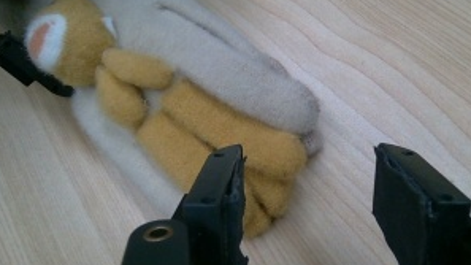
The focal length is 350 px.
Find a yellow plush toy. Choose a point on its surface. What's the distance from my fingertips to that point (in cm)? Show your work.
Where the fingertips would meet: pixel (307, 167), depth ~ 11.2 cm
Yellow plush toy: pixel (183, 124), depth ~ 15.1 cm
Ahead = object depth - fingertip depth = 15.1 - 11.2 = 3.9 cm
Right of the fingertips ~ -5.1 cm
Down from the fingertips ~ -1.6 cm
Straight-line distance = sqrt(ahead**2 + right**2 + down**2) = sqrt(3.9**2 + (-5.1)**2 + (-1.6)**2) = 6.6 cm
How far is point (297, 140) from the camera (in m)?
0.15
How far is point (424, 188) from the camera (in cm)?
7.4
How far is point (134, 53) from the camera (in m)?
0.15
